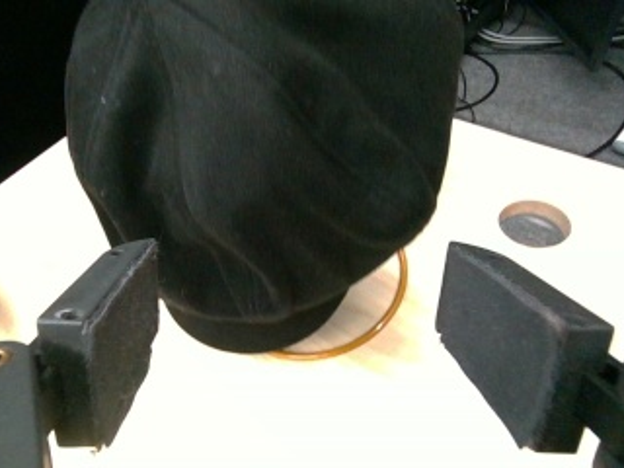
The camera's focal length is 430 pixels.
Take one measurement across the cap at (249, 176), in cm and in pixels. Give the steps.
True span ≈ 15.6 cm
Edges: (78, 176), (441, 176)
Span in pixels = 441 − 78 = 363 px
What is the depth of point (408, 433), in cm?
26.7
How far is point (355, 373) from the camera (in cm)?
29.8
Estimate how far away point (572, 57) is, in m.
1.33
